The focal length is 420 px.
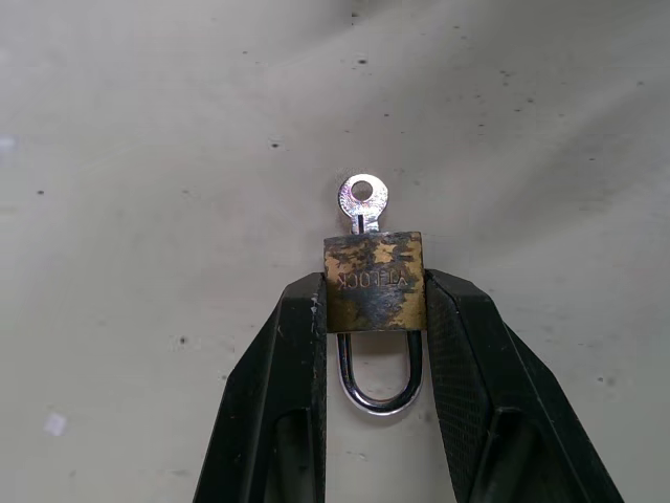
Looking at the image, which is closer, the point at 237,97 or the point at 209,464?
the point at 209,464

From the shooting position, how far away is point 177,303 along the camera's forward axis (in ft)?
0.35

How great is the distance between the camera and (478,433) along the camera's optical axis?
6.4cm

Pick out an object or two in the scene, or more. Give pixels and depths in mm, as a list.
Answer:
- silvery shackle [379,375]: 97 mm
- key [362,201]: 106 mm
- brass padlock [373,282]: 94 mm

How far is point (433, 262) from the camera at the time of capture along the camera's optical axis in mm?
101

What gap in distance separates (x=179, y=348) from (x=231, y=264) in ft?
0.08

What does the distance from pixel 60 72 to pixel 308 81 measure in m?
0.08

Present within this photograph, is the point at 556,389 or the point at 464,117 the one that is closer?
the point at 556,389

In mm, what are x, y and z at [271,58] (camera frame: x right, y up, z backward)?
(-18, 57, -120)

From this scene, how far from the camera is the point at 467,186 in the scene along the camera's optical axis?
10.4 centimetres

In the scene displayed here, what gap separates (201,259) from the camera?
0.11 meters

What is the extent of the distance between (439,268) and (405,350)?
0.069 feet

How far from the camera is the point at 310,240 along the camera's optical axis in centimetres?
10.7

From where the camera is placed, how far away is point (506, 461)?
0.06 meters

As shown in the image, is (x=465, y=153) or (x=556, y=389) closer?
(x=556, y=389)

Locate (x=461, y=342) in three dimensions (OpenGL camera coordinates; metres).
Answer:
(0.021, -0.015, -0.070)

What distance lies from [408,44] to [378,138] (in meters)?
0.03

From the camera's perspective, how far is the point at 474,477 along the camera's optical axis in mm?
66
